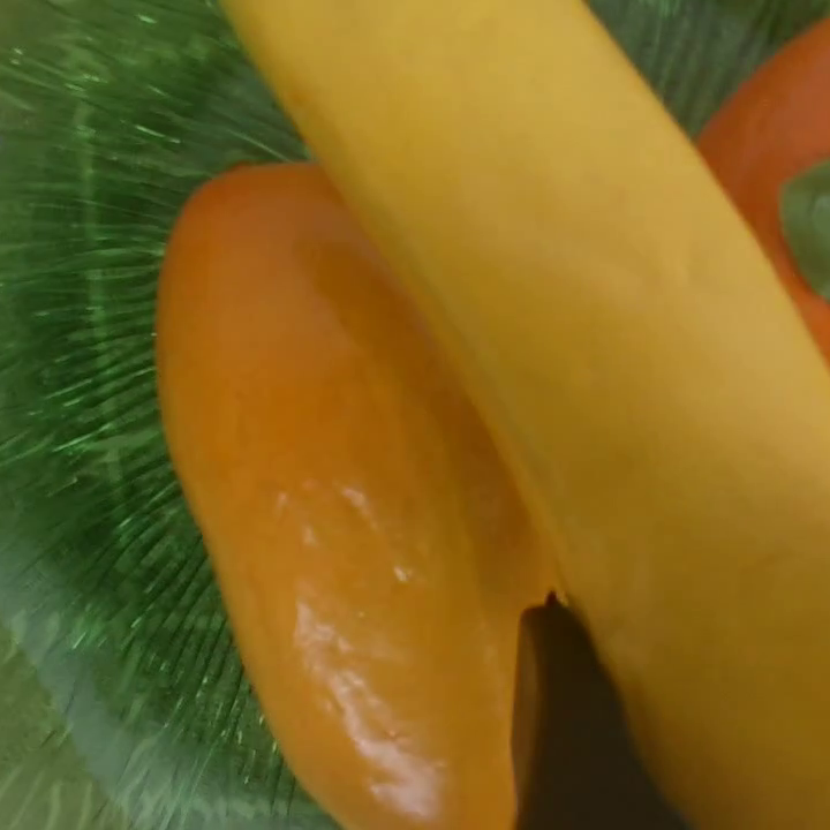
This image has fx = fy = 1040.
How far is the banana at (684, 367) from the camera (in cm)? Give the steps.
Real size ~ 2.8 cm
Opposite edges: (508, 465), (793, 307)
Apparent size = sqrt((793 - 508)**2 + (465 - 307)**2) = 326 px
Depth = focal length * real size / apparent size = 1040 * 2.8 / 326 = 8.9 cm
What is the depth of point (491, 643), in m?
0.140
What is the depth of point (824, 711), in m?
0.085
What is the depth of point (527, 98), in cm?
8.6
